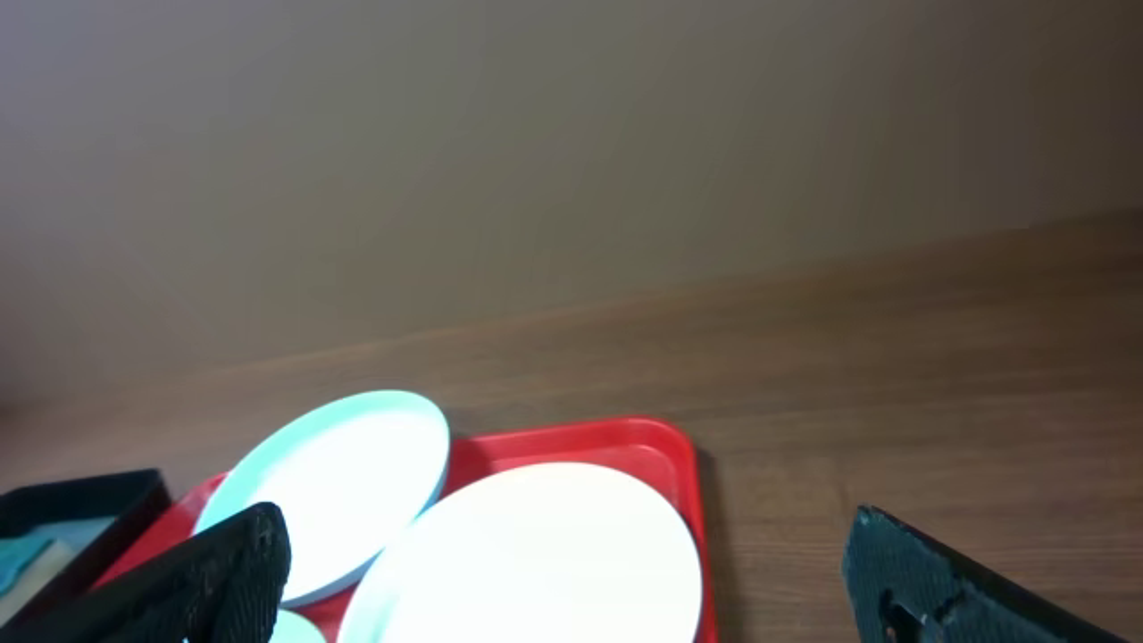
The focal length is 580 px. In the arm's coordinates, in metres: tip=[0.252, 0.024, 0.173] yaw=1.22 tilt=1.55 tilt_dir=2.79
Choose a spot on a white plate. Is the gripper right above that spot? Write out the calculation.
White plate: pixel (534, 554)
Going straight down, the gripper lands: below the picture
Error right in the picture ≈ -0.065 m
Error up in the picture ≈ 0.169 m
Picture right, in the arm's axes = (cos(yaw), sin(yaw)) = (cos(1.22), sin(1.22)) = (0.344, 0.939)
Picture up, in the arm's axes = (-sin(yaw), cos(yaw)) = (-0.939, 0.344)
Move = error right × picture right + error up × picture up = -0.065 × (0.344, 0.939) + 0.169 × (-0.939, 0.344) = (-0.181, -0.003) m
Goal = tip + move = (0.252, 0.024) + (-0.181, -0.003) = (0.071, 0.021) m
Length of the move = √((-0.181)² + (-0.003)²) = 0.181 m
Lined up (within 0.02 m)? 0.181 ≥ 0.02, so no
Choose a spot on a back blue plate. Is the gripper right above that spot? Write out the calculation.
Back blue plate: pixel (331, 483)
Going straight down, the gripper lands: below the picture
Error right in the picture ≈ -0.231 m
Error up in the picture ≈ 0.270 m
Picture right, in the arm's axes = (cos(yaw), sin(yaw)) = (cos(1.22), sin(1.22)) = (0.344, 0.939)
Picture up, in the arm's axes = (-sin(yaw), cos(yaw)) = (-0.939, 0.344)
Move = error right × picture right + error up × picture up = -0.231 × (0.344, 0.939) + 0.270 × (-0.939, 0.344) = (-0.333, -0.124) m
Goal = tip + move = (0.252, 0.024) + (-0.333, -0.124) = (-0.081, -0.100) m
Length of the move = √((-0.333)² + (-0.124)²) = 0.355 m
Lined up (within 0.02 m)? 0.355 ≥ 0.02, so no
